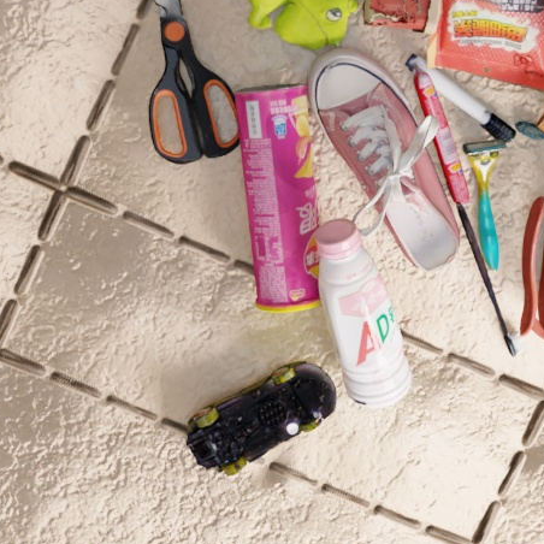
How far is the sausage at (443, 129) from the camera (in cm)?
107.7
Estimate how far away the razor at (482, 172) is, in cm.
109.2
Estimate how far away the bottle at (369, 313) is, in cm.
104.0
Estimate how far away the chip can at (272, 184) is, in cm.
105.3
